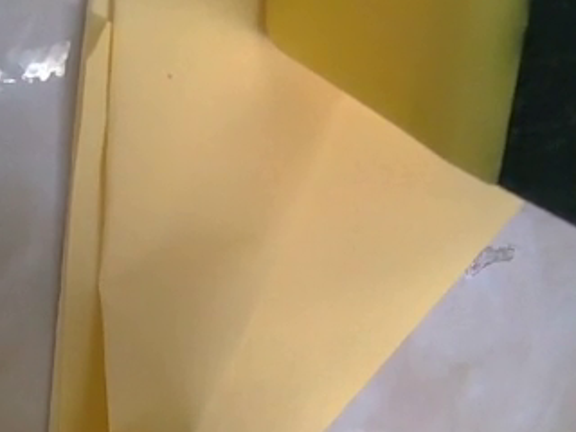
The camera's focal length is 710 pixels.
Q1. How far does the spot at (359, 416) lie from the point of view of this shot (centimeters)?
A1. 11.4 centimeters.

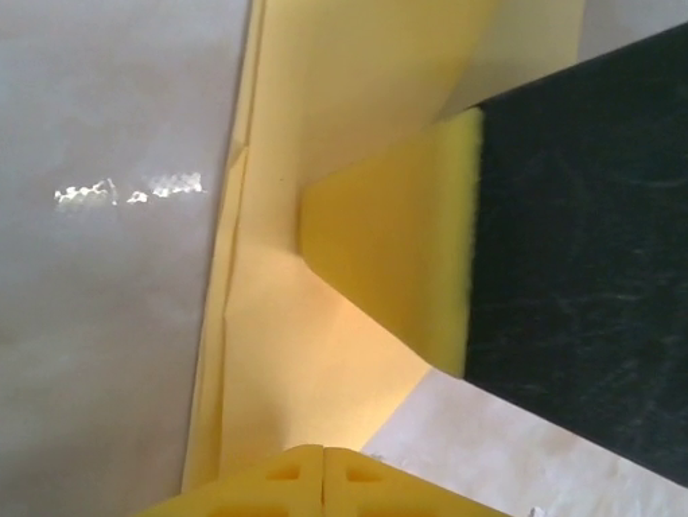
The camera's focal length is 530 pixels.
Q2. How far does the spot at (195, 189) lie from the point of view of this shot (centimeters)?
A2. 8.7 centimeters.

